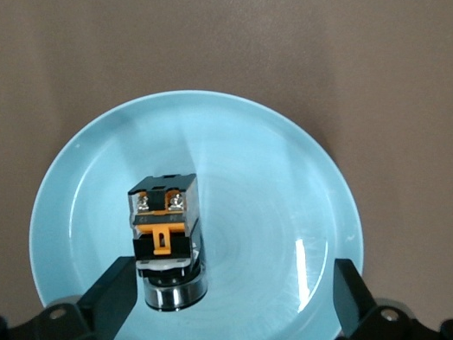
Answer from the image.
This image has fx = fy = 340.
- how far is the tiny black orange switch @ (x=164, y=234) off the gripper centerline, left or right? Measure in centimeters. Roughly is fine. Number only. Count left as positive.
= +4
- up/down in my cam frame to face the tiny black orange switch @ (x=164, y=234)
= up
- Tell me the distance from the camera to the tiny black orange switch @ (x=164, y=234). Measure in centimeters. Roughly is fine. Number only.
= 17
